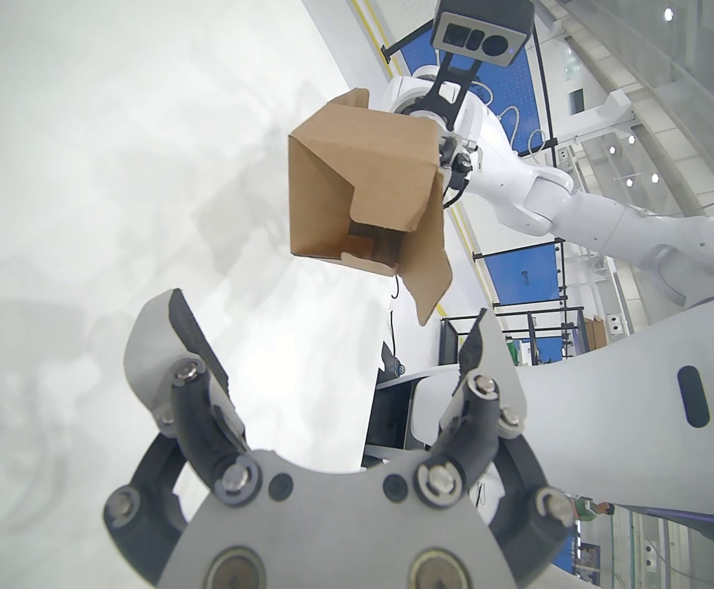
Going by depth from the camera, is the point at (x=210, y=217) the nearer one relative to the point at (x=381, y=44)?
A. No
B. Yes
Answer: B. Yes
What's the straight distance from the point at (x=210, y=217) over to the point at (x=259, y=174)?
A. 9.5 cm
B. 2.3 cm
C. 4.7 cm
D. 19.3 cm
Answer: A. 9.5 cm
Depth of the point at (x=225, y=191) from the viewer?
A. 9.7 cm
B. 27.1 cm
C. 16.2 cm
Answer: B. 27.1 cm
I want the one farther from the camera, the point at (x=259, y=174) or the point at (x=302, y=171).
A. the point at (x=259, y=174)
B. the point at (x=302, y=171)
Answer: A. the point at (x=259, y=174)
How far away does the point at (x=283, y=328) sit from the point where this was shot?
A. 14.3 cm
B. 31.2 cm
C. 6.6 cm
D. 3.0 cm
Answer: B. 31.2 cm
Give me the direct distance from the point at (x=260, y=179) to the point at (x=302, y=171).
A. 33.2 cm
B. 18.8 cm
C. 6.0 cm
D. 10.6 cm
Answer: B. 18.8 cm
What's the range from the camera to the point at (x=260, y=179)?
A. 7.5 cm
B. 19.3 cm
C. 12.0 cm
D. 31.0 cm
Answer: D. 31.0 cm
